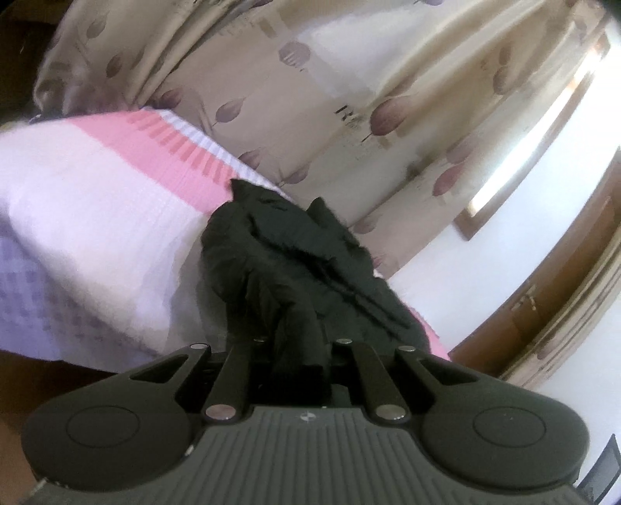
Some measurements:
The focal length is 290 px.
- Does the point at (434, 218) lie beyond 0.7 m of the camera? Reply YES or NO.
- YES
- Need the camera-distance difference: the point at (520, 206) minus the point at (214, 32).
- 0.416 m
- Which has more distance from the camera: the point at (201, 79) or the point at (231, 368)?
- The point at (201, 79)
- How far would I have to move to get from the point at (520, 206) to the point at (201, 79) in a straight line?
- 1.178 m
- What's the distance to the point at (387, 145) from the camera position?
- 0.722 m
- distance from the point at (387, 145) to the point at (231, 368)?
- 0.766 m
- Not the pixel distance, the real one: how far is the point at (214, 32) from the point at (228, 130)?
- 0.274 m
- Please report the distance between the lens and the point at (228, 130).
- 0.697 m
